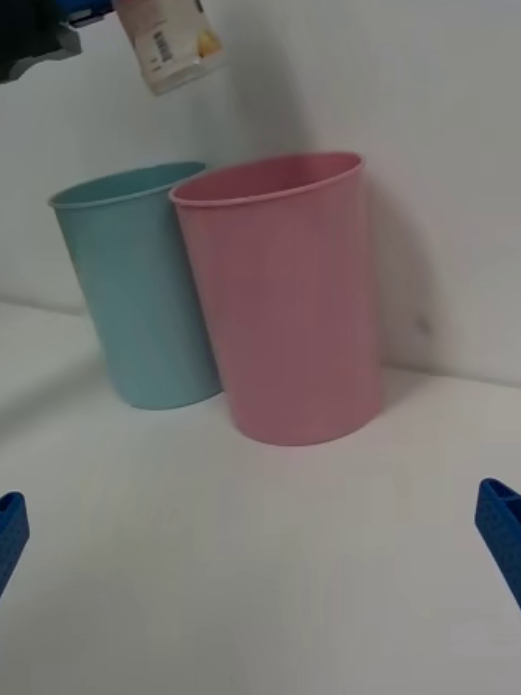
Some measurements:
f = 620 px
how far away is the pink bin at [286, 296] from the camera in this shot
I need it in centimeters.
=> approx. 46.1 cm
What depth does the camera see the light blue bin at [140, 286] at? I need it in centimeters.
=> approx. 55.9 cm
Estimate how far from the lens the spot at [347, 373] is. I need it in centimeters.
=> approx. 51.7 cm
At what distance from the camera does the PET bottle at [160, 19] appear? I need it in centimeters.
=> approx. 39.0 cm
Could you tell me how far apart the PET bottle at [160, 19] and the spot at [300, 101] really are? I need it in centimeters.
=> approx. 19.9 cm
